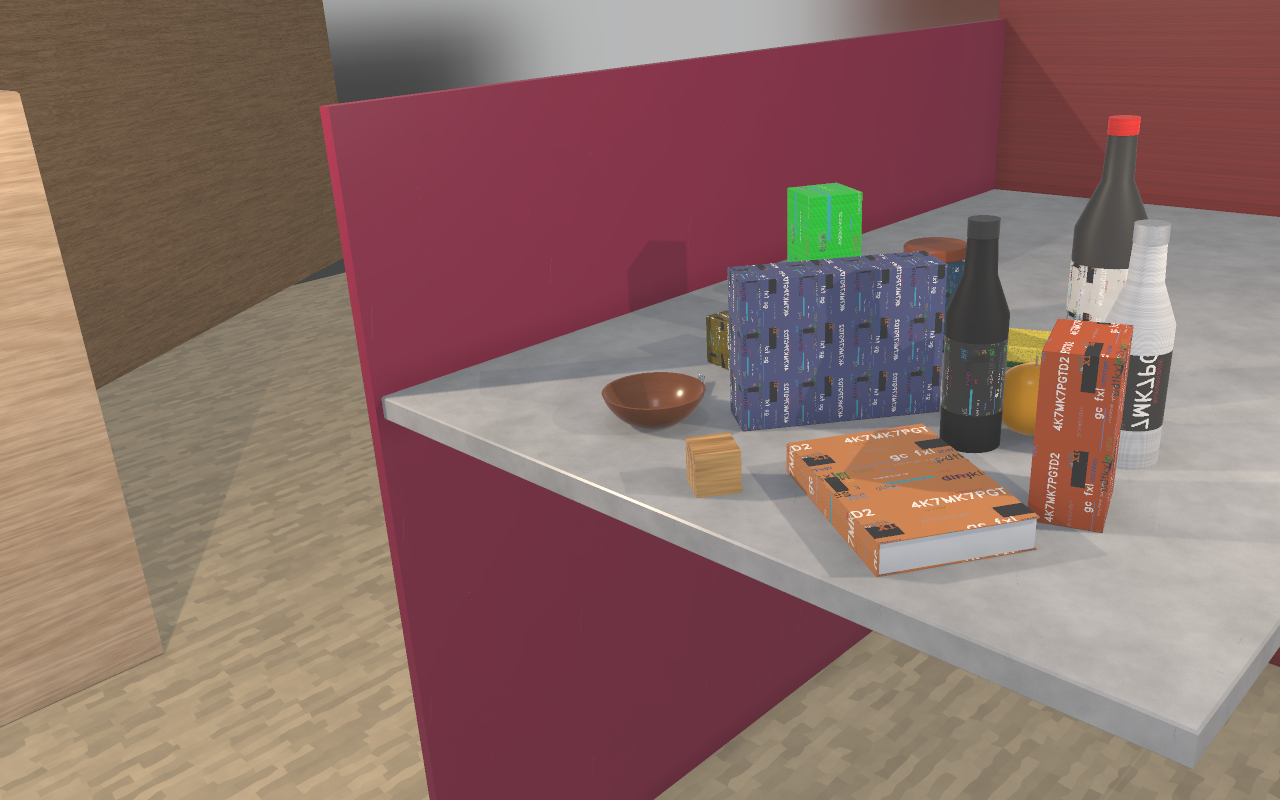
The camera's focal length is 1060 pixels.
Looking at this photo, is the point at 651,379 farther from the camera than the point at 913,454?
yes
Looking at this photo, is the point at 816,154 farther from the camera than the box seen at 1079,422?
yes
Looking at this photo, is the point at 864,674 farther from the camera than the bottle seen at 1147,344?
yes
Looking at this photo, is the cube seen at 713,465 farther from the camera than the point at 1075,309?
no
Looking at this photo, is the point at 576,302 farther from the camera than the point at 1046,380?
yes
